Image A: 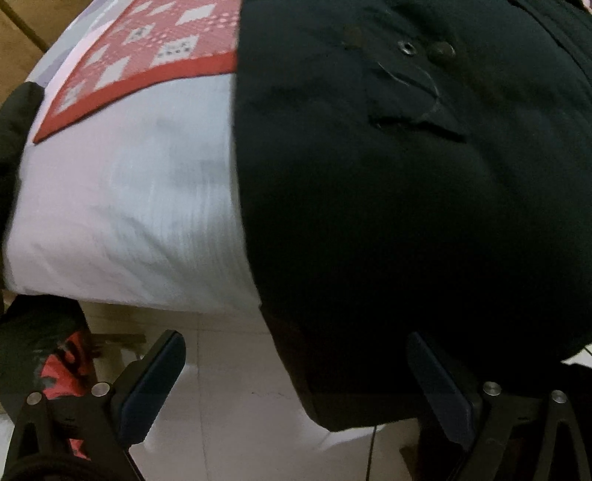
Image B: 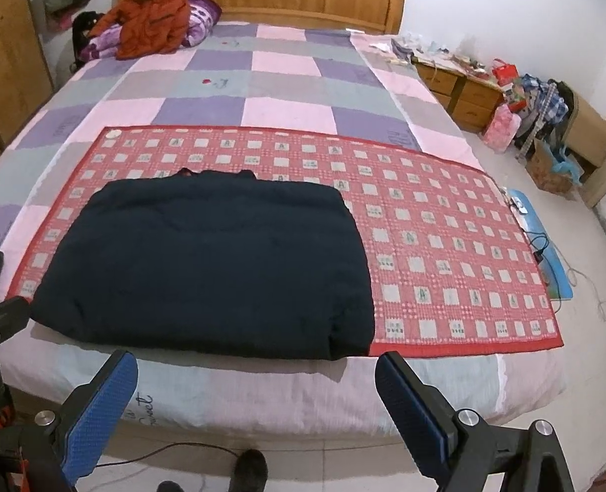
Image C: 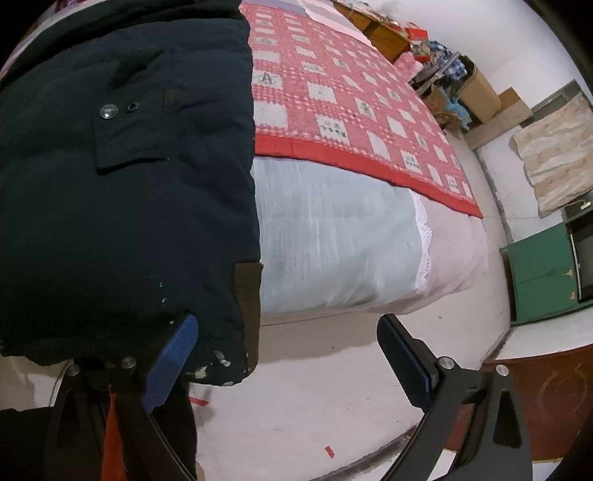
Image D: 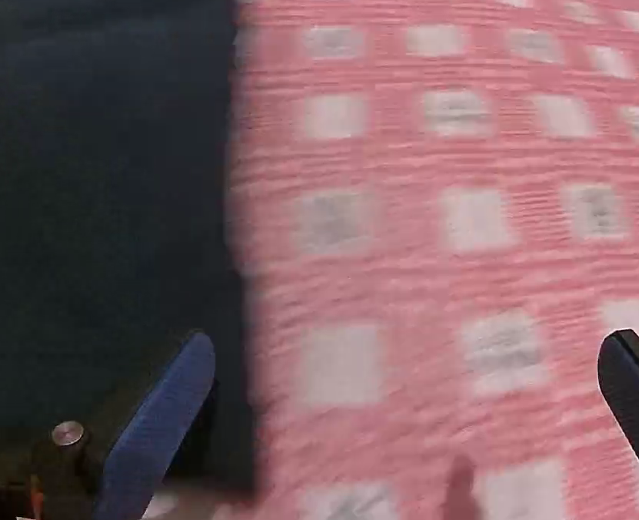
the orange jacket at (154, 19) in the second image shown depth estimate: 1.282 meters
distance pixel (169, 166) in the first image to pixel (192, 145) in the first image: 0.017 meters
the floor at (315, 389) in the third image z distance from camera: 0.620 meters
